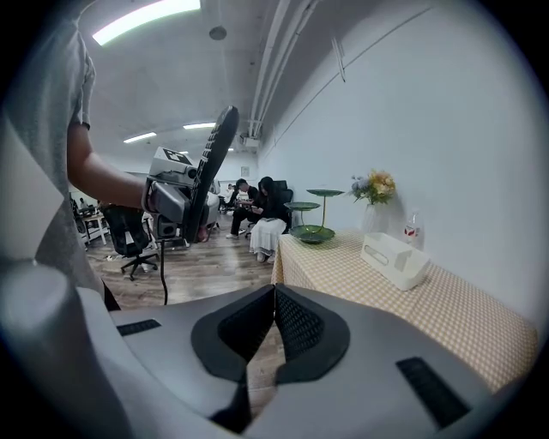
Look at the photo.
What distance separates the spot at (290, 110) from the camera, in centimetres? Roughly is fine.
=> 186 centimetres
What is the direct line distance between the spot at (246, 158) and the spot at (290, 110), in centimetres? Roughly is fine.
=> 343 centimetres
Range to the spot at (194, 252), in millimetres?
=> 1971 millimetres
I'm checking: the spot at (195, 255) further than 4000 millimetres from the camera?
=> no
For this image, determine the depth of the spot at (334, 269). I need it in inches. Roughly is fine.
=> 17 inches
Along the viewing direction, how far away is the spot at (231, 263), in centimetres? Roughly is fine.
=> 173 centimetres
